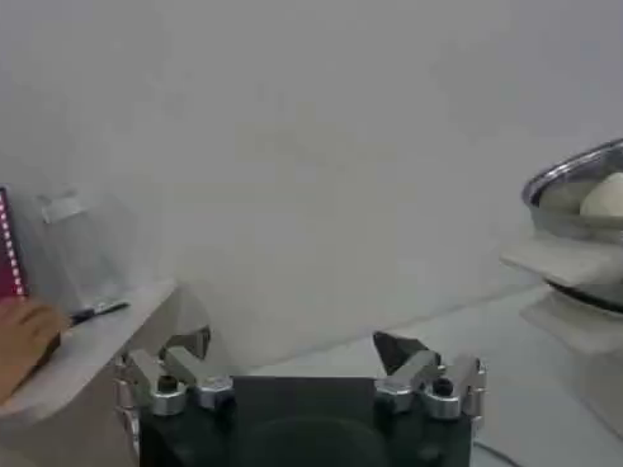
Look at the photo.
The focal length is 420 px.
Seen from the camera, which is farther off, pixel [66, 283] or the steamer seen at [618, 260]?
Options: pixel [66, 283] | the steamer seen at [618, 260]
pixel [66, 283]
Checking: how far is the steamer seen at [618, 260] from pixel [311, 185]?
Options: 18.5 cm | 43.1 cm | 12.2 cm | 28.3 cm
43.1 cm
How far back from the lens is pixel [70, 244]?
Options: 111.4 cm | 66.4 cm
66.4 cm
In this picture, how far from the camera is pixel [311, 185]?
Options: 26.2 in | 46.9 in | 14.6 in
26.2 in
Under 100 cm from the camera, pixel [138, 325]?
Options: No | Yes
Yes
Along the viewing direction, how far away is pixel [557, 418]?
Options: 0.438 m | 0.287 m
0.438 m
